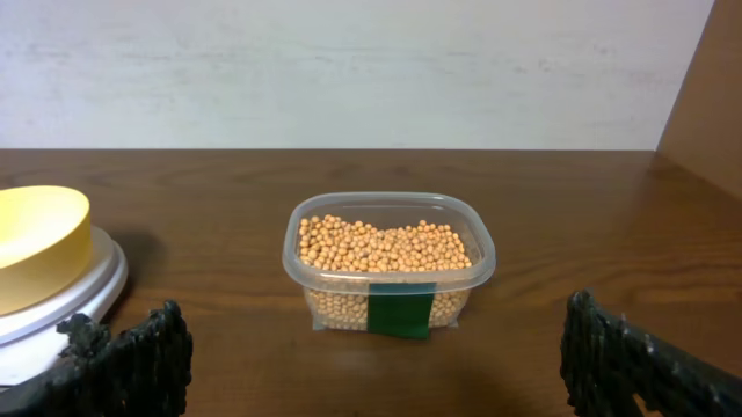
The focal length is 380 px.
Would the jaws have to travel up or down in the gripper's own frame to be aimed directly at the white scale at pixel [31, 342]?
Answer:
Down
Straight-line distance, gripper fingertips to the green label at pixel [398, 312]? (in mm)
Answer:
183 millimetres
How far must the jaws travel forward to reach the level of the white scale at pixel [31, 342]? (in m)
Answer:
0.122 metres
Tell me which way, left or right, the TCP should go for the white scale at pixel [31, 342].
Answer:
Left
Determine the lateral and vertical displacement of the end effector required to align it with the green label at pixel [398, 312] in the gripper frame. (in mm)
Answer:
21 millimetres to the right; 111 millimetres down
